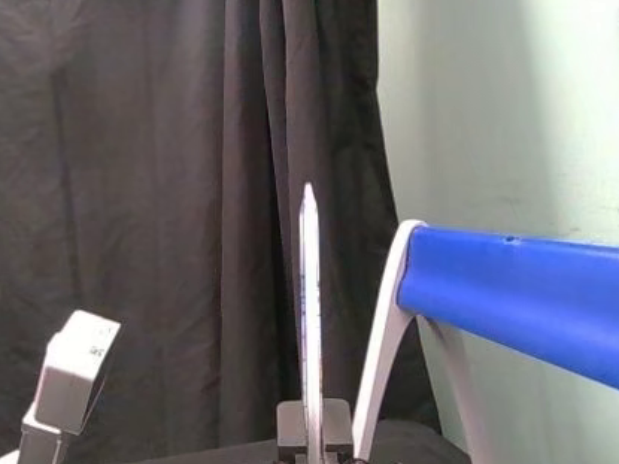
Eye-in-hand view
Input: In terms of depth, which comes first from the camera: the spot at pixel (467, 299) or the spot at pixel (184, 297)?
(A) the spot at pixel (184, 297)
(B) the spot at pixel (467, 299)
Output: (B)
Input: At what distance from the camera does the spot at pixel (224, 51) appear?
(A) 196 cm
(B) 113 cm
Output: (B)
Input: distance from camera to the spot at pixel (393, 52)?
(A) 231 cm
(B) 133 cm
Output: (B)
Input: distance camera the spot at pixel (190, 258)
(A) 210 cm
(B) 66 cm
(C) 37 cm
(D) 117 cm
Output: (D)
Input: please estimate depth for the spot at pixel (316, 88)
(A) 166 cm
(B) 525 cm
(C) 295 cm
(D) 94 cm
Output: (D)
